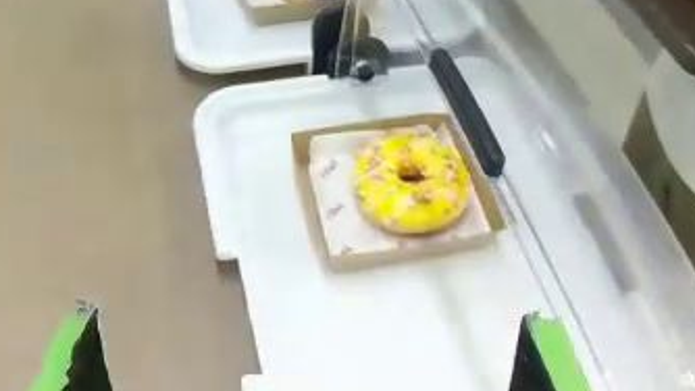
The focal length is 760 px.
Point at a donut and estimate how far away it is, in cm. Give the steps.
Location: (410, 181)
Opposite edges: (354, 183), (471, 183)
Span in the image = 471 − 354 = 117 px
Physical span ≈ 9.3 cm
Depth = focal length × physical span / span in the image = 760 × 9.3 / 117 = 60.4 cm
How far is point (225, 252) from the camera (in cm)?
54.9
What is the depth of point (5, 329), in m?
0.53
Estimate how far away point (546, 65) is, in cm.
49.8
